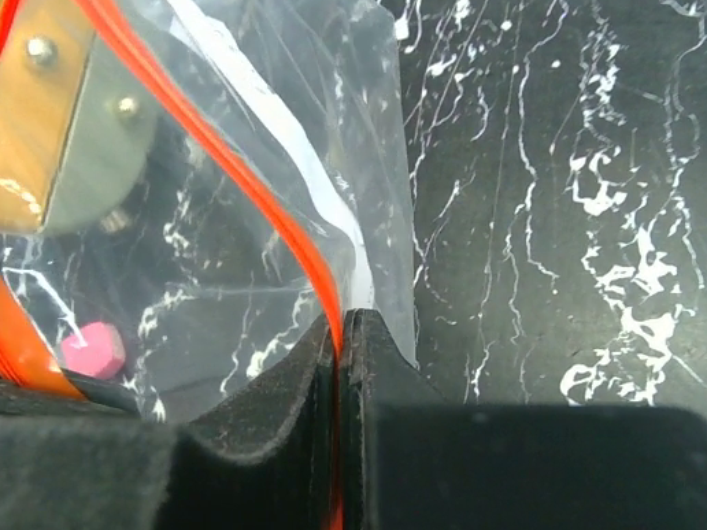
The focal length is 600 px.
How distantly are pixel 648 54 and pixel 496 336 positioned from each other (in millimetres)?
203

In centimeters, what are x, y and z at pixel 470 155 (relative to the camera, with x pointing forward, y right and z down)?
(39.7, 7.9, -7.4)

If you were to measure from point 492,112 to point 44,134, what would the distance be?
306mm

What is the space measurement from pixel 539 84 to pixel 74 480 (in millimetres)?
405

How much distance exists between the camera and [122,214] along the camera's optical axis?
0.47 m

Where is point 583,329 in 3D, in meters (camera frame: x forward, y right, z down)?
(0.344, 0.135, 0.038)

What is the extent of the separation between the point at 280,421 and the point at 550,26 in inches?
15.42

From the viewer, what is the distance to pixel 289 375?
0.10m

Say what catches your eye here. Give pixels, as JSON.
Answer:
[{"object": "zipper strip", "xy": [206, 144]}, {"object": "bag", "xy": [247, 152]}]

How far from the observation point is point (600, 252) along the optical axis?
35.0cm

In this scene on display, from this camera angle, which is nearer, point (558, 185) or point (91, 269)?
point (558, 185)

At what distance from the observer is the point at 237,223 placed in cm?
46.0

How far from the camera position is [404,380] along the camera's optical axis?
0.10 m

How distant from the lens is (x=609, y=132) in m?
0.36

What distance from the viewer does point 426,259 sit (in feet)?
1.29

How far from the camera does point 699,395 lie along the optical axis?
31.4 cm

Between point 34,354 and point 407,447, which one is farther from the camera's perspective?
point 34,354

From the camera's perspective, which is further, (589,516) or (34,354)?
(34,354)
